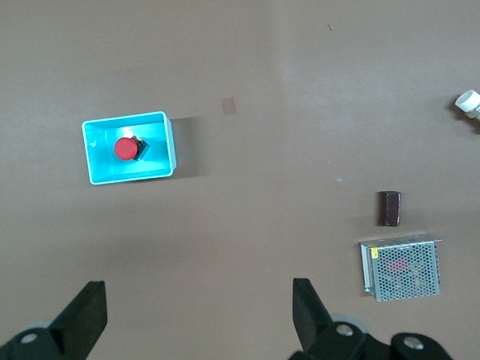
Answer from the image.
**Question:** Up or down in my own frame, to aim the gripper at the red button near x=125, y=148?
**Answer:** Up.

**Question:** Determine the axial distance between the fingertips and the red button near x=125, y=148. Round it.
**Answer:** 36 cm.

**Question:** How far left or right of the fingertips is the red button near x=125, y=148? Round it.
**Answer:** Left 15 cm.

